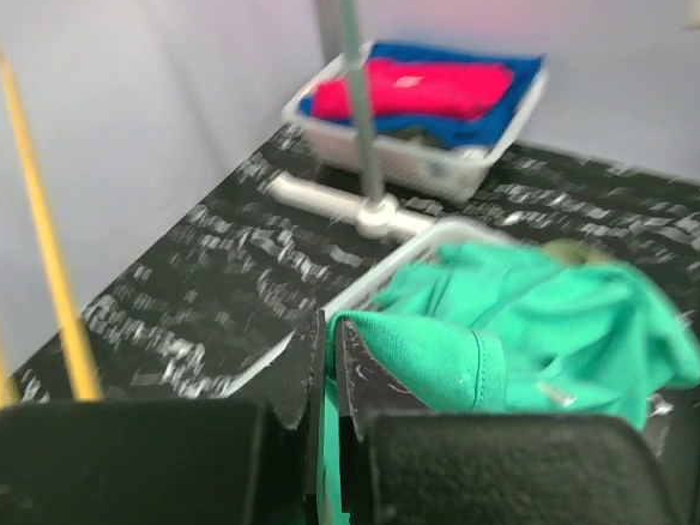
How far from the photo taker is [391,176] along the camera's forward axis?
0.737 metres

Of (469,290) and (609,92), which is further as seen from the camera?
(609,92)

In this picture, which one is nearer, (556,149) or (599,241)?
(599,241)

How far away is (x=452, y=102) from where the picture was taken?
23.24 inches

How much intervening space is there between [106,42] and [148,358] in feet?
1.295

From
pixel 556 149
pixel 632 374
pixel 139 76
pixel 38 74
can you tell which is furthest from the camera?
pixel 556 149

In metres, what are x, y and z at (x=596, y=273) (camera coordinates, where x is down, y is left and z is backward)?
(0.009, -0.196, -0.372)

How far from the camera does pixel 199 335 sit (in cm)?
60.4

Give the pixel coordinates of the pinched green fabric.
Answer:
(435, 354)

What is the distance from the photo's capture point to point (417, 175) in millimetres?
694

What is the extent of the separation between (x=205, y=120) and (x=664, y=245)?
683 millimetres

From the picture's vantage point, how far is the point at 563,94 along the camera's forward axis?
757mm

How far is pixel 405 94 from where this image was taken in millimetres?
626

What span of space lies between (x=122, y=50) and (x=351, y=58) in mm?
308

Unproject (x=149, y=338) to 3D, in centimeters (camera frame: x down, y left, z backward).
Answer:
(10.1, 26.6, -61.1)

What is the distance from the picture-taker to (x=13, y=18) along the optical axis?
1.554 feet

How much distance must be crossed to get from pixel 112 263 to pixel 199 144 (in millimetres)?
228

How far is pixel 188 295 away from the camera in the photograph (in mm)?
651
